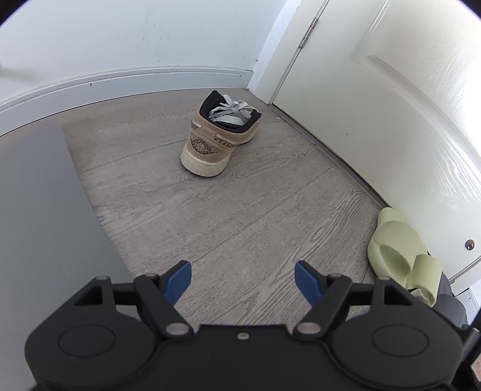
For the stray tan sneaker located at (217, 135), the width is 7.3 centimetres.
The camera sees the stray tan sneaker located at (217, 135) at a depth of 27.9 centimetres.
